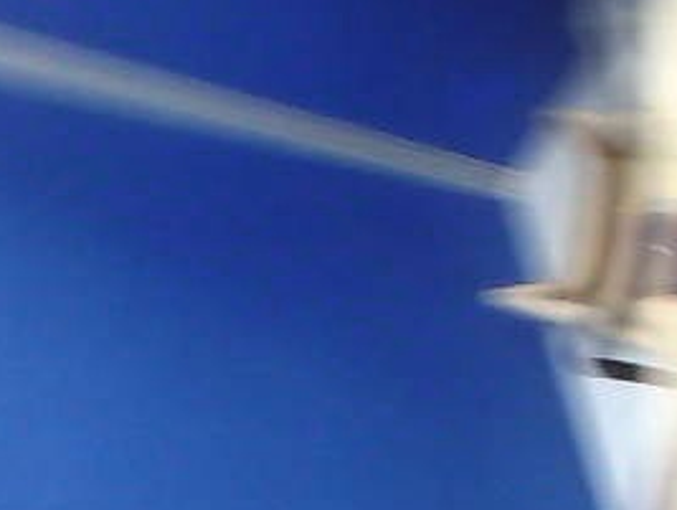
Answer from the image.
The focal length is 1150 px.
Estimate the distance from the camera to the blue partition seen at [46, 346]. 44.5 cm
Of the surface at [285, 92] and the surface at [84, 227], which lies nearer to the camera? the surface at [84, 227]
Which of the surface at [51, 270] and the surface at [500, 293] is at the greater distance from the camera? the surface at [500, 293]
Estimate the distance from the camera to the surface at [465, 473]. 49.4 cm
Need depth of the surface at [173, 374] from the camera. 46.1 cm
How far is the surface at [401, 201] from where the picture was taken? 59.8 cm
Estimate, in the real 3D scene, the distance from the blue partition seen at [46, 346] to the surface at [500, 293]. 23.1 cm
